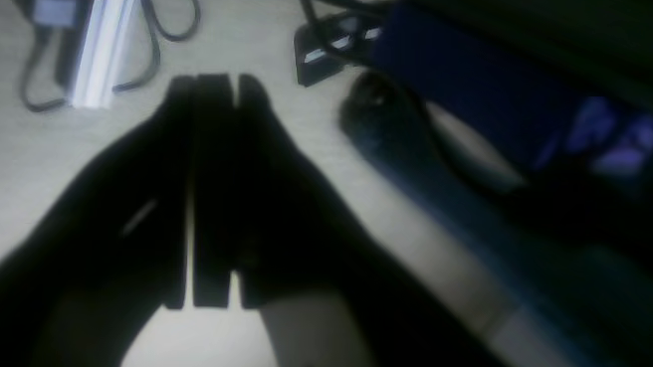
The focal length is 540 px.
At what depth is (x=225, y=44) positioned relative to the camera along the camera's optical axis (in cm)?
88.5

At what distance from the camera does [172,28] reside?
2.669 ft

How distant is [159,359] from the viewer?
1.146 meters

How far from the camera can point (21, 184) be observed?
31.90 inches

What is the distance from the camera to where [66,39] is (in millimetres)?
723

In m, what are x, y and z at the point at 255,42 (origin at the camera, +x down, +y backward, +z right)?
(-0.244, -0.915, -0.123)

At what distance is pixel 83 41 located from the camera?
70.6 centimetres

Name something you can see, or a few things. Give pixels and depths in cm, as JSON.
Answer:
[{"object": "power strip", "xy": [104, 28], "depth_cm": 70.6}]

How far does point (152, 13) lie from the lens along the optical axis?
780 mm

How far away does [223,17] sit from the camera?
0.855 m
